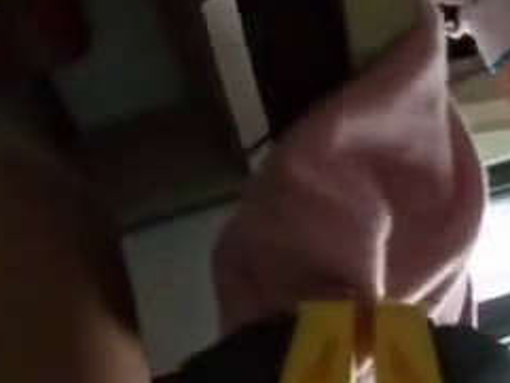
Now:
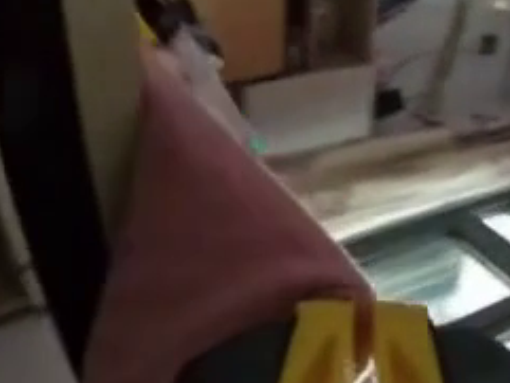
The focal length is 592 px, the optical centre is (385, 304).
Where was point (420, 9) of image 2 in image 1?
out of view
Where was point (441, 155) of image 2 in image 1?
out of view
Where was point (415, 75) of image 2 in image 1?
out of view
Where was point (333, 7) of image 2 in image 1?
out of view
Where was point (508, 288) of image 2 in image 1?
out of view
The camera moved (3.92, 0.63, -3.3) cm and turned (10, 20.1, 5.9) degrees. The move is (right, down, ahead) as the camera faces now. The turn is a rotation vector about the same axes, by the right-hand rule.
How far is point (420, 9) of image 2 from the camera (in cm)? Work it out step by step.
Match in image 1: out of view, so can't triangulate
Depth by eye ≈ 193.1 cm
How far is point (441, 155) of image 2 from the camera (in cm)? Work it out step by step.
Match in image 1: out of view, so can't triangulate
Depth by eye ≈ 181.0 cm
